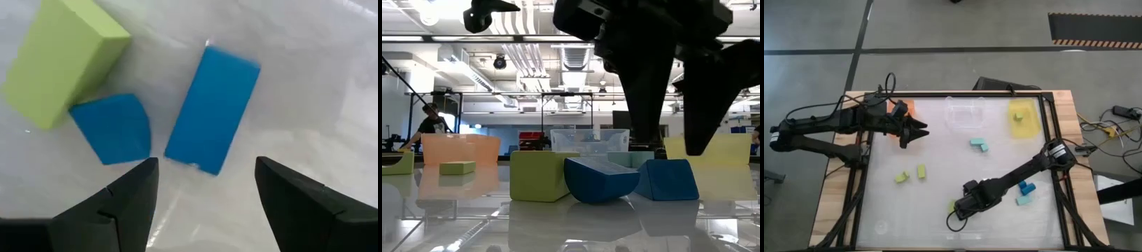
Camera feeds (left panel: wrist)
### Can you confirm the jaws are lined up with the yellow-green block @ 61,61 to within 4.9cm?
no

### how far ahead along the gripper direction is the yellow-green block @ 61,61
0.015m

